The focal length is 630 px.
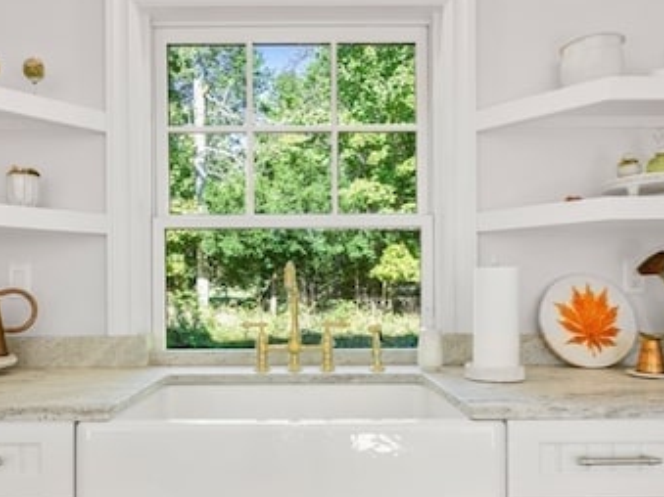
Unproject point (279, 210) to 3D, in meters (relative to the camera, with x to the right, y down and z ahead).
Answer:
(-0.20, -0.13, 2.30)

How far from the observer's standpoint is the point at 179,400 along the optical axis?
77.2 inches

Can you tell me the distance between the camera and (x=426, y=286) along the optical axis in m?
2.28

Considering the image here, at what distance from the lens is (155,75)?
2306 millimetres

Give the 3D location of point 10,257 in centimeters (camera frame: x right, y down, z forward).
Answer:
(-111, 3, 212)

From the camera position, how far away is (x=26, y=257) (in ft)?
6.95

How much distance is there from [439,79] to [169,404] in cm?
145

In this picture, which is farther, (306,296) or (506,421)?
(306,296)

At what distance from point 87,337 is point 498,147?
1.56 m

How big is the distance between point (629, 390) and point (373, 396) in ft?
2.40

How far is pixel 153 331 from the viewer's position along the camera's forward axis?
2208 mm

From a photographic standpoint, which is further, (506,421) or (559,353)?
(559,353)

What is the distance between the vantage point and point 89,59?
7.14 feet

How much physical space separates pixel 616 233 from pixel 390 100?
92 cm

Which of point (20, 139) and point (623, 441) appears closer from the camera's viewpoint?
point (623, 441)

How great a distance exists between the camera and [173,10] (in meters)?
2.26

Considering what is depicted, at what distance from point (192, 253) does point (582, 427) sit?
4.69 ft

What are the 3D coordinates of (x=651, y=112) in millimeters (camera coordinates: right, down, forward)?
(1058, -445, 2179)

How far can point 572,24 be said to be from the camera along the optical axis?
2.26 meters

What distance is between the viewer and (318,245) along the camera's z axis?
2302 mm

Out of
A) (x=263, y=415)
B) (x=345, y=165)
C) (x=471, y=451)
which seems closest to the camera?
(x=471, y=451)

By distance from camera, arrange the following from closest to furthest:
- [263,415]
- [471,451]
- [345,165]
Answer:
[471,451] < [263,415] < [345,165]

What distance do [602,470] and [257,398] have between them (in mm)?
1017
